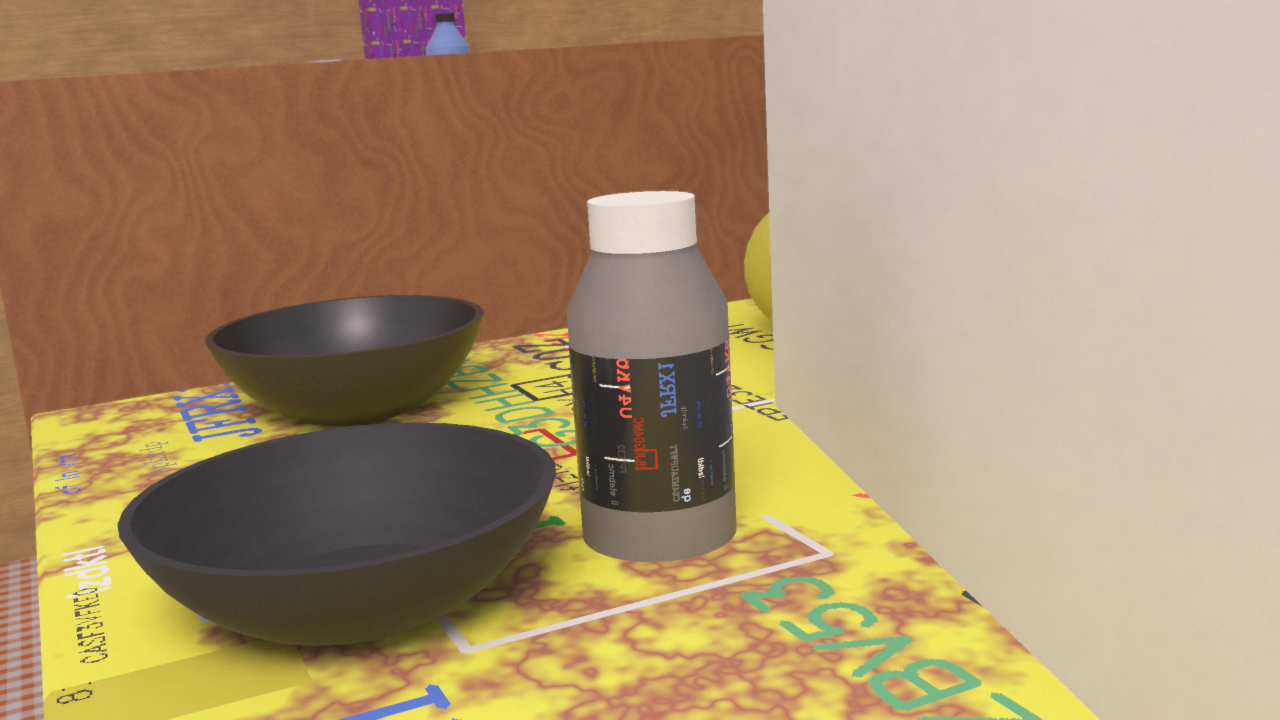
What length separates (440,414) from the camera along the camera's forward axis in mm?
507

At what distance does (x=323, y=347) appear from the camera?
557mm

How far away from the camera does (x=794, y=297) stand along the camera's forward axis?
0.45m

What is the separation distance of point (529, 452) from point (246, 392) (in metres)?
0.19

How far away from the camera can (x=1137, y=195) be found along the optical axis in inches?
9.01

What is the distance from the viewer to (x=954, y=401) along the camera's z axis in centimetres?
32.0

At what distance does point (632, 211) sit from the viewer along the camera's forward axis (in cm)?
33.6

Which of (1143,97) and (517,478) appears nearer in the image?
(1143,97)

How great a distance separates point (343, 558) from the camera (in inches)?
14.09

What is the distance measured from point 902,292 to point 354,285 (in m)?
0.54

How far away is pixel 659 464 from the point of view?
34.6 centimetres

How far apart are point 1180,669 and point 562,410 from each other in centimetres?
30.5

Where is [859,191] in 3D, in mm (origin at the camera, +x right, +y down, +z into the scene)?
(66, -50, 374)

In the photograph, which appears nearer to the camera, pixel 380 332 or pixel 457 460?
pixel 457 460

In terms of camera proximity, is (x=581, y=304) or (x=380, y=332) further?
(x=380, y=332)

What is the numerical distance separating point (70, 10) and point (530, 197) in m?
1.88

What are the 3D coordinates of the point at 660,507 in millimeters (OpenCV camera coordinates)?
(6, 41, 349)

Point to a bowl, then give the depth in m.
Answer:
(340,523), 0.371 m
